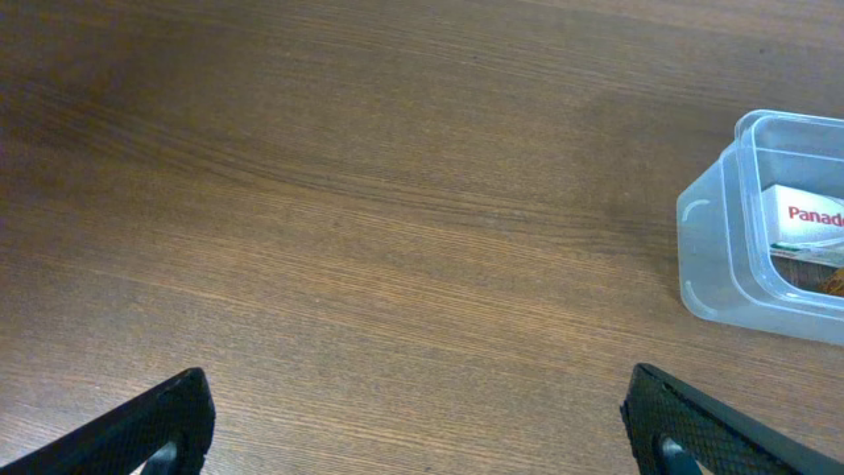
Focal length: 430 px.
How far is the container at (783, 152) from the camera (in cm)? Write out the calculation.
Actual size: about 15.4 cm
Edges: (760, 111), (760, 329)
Size in the image = 329 - 111 = 218 px
Depth = focal length * actual size / size in the image = 430 * 15.4 / 218 = 30.4 cm
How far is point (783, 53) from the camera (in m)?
0.437
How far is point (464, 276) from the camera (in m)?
0.340
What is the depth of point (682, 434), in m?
0.075
